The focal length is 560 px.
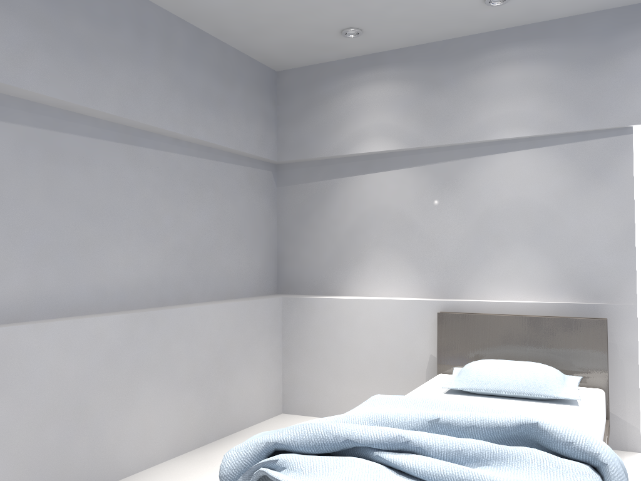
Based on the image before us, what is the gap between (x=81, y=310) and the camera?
3.01 metres

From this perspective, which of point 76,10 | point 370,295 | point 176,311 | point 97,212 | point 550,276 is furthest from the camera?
point 370,295

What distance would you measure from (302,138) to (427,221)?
1223 mm

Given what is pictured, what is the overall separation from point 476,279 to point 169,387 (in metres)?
2.16

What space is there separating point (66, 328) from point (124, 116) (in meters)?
1.20

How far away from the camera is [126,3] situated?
316cm

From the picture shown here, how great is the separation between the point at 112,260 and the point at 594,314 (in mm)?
2961

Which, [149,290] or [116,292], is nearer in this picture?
[116,292]

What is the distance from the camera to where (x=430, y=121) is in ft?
13.1

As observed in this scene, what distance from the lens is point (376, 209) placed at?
14.0ft

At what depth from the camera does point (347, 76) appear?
431cm

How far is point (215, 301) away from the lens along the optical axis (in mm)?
3930

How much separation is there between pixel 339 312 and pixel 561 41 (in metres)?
2.38

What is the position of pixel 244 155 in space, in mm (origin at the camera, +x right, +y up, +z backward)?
(-586, 658, -4277)

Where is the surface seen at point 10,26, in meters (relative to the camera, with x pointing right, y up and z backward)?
(-1.42, 0.98, -2.54)

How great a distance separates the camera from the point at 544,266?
3.67 meters

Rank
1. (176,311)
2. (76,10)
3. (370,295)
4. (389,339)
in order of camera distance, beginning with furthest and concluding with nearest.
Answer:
(370,295)
(389,339)
(176,311)
(76,10)

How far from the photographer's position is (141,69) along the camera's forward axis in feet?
10.7

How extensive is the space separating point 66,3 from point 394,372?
304 centimetres

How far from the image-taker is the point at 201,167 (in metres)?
3.89

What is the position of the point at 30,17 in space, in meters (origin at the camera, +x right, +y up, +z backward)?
(-1.37, 1.05, -2.63)

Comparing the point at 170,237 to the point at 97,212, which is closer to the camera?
the point at 97,212

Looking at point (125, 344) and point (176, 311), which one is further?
point (176, 311)
